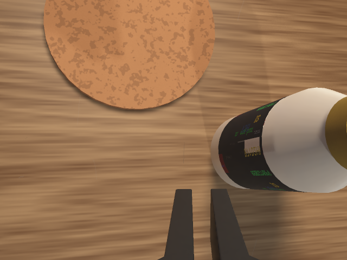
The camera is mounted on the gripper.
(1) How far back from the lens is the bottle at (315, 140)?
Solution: about 16.0 cm
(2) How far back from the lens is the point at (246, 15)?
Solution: about 27.7 cm
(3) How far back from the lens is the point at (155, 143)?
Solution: about 25.4 cm
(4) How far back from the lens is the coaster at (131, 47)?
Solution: about 25.3 cm
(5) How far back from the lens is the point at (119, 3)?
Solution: about 25.4 cm
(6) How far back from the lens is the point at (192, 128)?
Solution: about 26.0 cm
